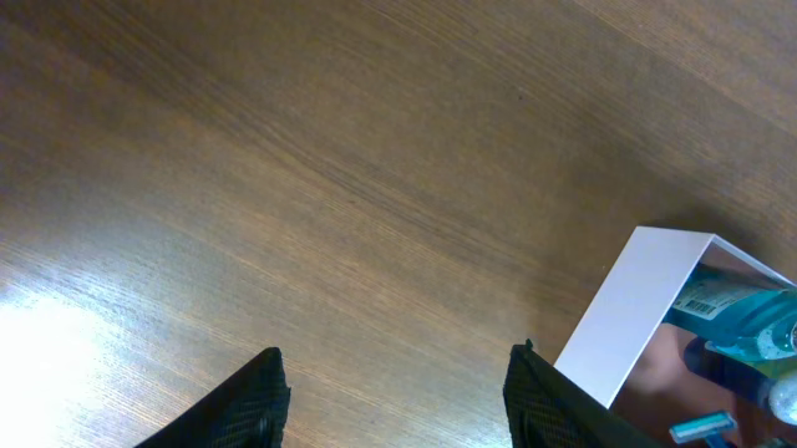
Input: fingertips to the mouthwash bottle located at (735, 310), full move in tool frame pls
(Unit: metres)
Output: 0.261 to the right, then 0.124 down, then 0.179 forward
